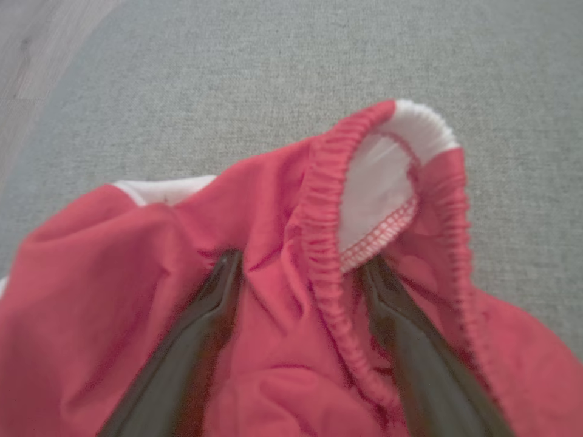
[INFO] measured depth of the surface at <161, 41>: 155 mm
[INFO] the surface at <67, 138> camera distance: 141 mm
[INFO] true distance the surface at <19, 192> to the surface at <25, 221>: 17 mm
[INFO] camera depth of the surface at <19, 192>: 136 mm
